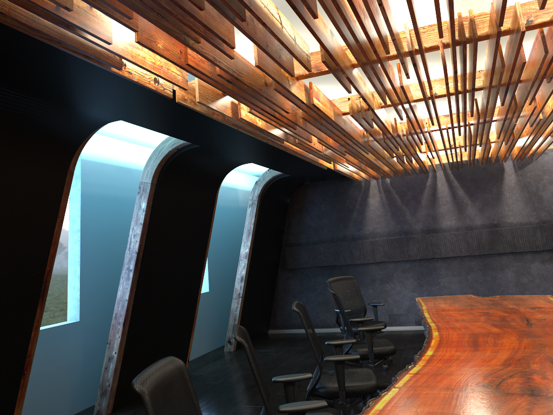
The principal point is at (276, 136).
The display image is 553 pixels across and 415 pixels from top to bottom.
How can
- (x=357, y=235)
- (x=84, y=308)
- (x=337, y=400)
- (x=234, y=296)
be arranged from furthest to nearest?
(x=357, y=235) → (x=234, y=296) → (x=84, y=308) → (x=337, y=400)

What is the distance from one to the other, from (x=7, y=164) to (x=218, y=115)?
1.84m

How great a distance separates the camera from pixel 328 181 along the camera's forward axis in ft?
33.4

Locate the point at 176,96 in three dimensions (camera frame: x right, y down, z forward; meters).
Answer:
(-0.79, -0.32, 3.77)

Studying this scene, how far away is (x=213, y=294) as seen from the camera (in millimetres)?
9156

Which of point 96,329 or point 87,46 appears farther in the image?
point 96,329

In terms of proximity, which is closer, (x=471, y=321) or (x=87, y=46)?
(x=87, y=46)

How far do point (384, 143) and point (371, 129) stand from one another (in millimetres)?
959

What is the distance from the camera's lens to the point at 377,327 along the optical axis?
510 centimetres

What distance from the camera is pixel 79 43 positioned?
270 centimetres

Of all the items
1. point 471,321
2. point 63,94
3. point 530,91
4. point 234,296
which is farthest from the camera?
point 234,296

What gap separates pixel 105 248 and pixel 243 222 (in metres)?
4.59

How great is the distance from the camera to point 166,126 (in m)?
4.84

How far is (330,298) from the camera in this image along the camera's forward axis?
31.9 ft

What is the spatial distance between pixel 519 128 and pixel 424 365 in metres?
3.91

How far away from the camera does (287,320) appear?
9948mm

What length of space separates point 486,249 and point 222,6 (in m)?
8.13

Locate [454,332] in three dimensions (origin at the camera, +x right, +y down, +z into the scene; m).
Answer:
(1.67, 1.83, 4.43)

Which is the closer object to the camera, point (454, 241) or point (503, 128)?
point (503, 128)

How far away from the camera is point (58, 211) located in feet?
15.0

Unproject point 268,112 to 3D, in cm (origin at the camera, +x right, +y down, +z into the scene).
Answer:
(-7, -21, 423)

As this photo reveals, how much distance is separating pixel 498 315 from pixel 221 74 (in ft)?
13.4

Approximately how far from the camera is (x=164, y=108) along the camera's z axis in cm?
427
